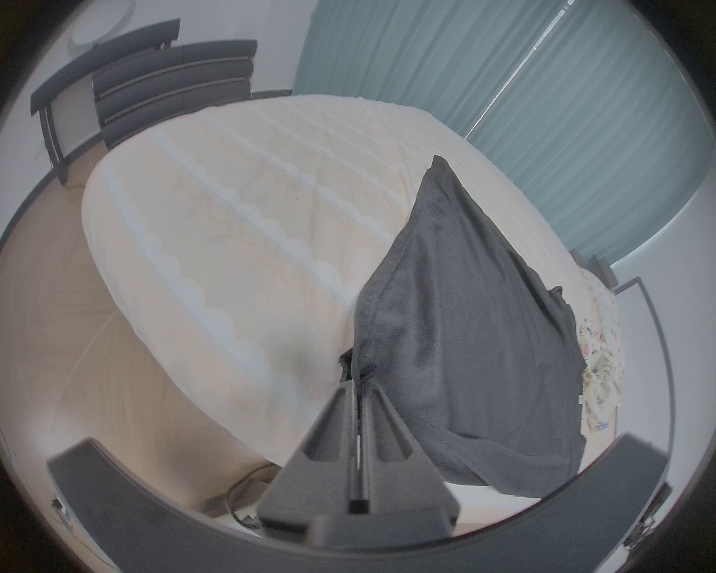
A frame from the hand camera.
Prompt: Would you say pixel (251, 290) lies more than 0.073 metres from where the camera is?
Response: Yes.

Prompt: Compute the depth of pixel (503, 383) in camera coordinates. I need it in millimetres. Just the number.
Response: 154

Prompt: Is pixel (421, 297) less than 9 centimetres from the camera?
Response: No.

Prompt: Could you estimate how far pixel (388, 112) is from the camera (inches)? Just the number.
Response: 19.5

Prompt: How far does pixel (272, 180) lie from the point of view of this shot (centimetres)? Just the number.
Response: 16.7

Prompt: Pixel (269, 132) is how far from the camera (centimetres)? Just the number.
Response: 20.8

